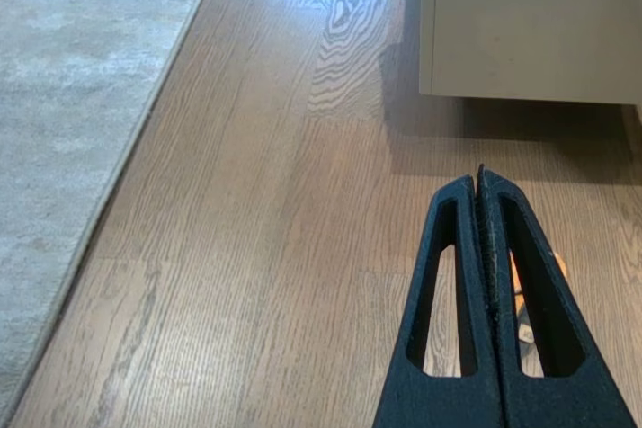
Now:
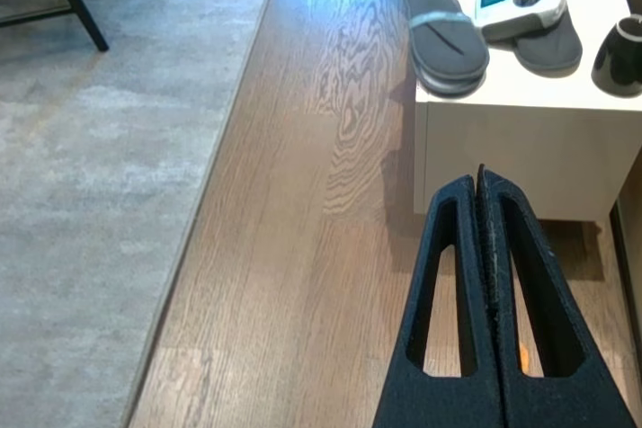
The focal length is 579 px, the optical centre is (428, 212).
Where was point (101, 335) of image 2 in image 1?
[18, 244]
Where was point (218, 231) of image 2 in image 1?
[176, 128]
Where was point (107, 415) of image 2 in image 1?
[16, 338]
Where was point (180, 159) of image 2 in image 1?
[134, 51]
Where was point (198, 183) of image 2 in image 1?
[155, 77]
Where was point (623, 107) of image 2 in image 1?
out of view
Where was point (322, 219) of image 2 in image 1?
[305, 116]
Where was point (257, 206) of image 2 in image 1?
[226, 101]
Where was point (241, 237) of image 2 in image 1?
[204, 135]
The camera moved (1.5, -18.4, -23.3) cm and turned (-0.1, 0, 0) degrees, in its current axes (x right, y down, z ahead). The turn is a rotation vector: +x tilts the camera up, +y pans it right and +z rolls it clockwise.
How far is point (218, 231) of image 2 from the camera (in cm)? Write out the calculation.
Same point in image 1: (176, 128)
Lens distortion: small
With the camera's turn undone = (176, 128) rotated by (0.1, 0, 0) degrees = (176, 127)
Parallax in y = 127 − 231 = -104 px
Pixels from centre = 127 − 212 = -85 px
Depth = (focal length × move down − pixels from centre × move ahead) ÷ parallax = (579 × (-18.4) − (-85) × (-23.3)) ÷ (-104) = (-10653.6 − 1980.5) ÷ (-104) = -12634.1 ÷ (-104) = 121.5 cm
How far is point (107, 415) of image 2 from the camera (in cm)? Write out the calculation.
Same point in image 1: (16, 338)
Lens distortion: small
With the camera's turn undone = (16, 338) rotated by (0.1, 0, 0) degrees = (16, 337)
Parallax in x = 16 − 107 = -91 px
Pixels from centre = 16 − 428 = -412 px
Depth = (focal length × move right − pixels from centre × move ahead) ÷ parallax = (579 × 1.5 − (-412) × (-23.3)) ÷ (-91) = (868.5 − 9599.6) ÷ (-91) = -8731.1 ÷ (-91) = 95.9 cm
